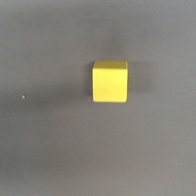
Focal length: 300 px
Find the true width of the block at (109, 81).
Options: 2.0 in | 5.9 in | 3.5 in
2.0 in
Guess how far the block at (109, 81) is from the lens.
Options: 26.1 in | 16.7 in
16.7 in
